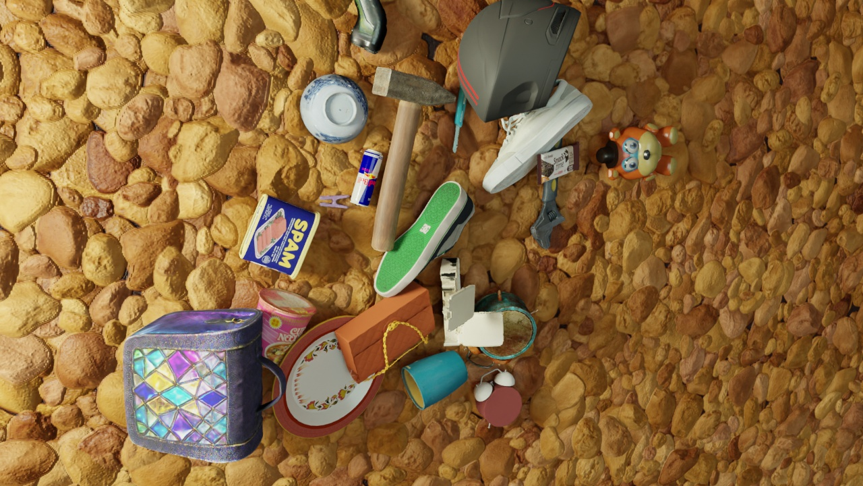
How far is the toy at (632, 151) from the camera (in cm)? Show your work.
Opposite edges: (596, 158), (673, 158)
Real size ≈ 15.2 cm
Size in pixels = 673 − 596 = 77 px
Focal length ≈ 620 px
Distance from the camera = focal length × real size ÷ size in pixels = 620 × 15.2 ÷ 77 = 122.4 cm
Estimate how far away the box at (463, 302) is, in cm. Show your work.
Opposite edges: (457, 258), (457, 346)
Real size ≈ 15.1 cm
Size in pixels = 346 − 258 = 88 px
Distance from the camera = focal length × real size ÷ size in pixels = 620 × 15.1 ÷ 88 = 106.4 cm
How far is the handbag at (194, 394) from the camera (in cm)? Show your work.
Opposite edges: (123, 382), (285, 382)
Real size ≈ 24.6 cm
Size in pixels = 285 − 123 = 162 px
Distance from the camera = focal length × real size ÷ size in pixels = 620 × 24.6 ÷ 162 = 94.1 cm
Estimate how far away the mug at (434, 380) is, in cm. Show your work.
Opposite edges: (406, 391), (464, 362)
Real size ≈ 12.1 cm
Size in pixels = √((464 − 406)² + (391 − 362)²) = 65 px
Distance from the camera = focal length × real size ÷ size in pixels = 620 × 12.1 ÷ 65 = 115.4 cm
